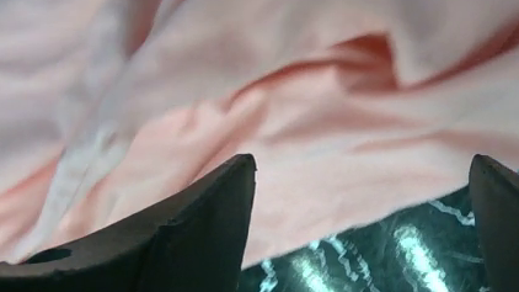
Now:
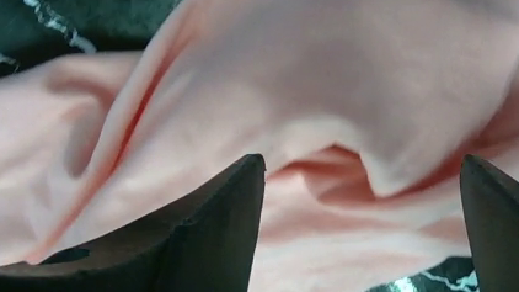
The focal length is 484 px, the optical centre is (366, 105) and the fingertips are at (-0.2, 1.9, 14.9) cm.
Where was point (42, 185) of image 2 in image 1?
[75, 83]
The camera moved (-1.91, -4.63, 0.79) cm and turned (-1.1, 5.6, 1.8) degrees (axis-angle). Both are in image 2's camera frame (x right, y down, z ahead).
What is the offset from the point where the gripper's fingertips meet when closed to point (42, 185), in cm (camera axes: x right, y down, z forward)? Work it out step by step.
In image 1: (75, 83)
Lens distortion: small
Without the rotation = (75, 83) rotated by (1.1, -5.6, -1.8) degrees = (5, 82)
Shift in y = 82 − 185 = -103 px
Pixels from centre = 82 − 105 = -23 px
Depth = (focal length × move down − pixels from centre × move ahead) / shift = (484 × (-4.63) − (-23) × 0.79) / (-103) = (-2240.92 − (-18.17)) / (-103) = -2222.75 / (-103) = 21.6 cm
Right of the camera ≈ -14.7 cm
Down from the camera ≈ 3.6 cm
Offset = (right, down, depth) − fingertips = (-14.7, 3.6, 21.6) − (-0.2, 1.9, 14.9) = (-14.5, 1.7, 6.7) cm
Would closing now pinch that exact spot? no
